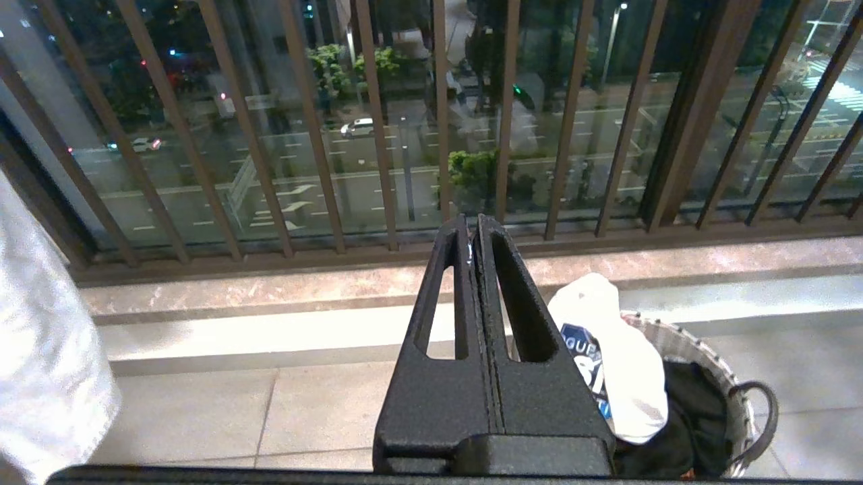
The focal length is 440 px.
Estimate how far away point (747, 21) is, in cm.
78.4
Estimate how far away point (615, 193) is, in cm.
101.6
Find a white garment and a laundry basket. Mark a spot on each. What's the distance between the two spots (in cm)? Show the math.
White garment: pixel (585, 304), depth ≈ 79.4 cm
Laundry basket: pixel (678, 345), depth ≈ 85.6 cm
Offset in the image plane ≈ 22.7 cm
Depth offset = 85.6 − 79.4 = 6.2 cm
Total distance = √(offset in the image plane² + depth offset²) = √(22.7² + 6.2²) = 23.5 cm
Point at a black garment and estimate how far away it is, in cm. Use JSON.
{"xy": [690, 445], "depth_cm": 71.2}
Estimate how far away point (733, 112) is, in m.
0.920
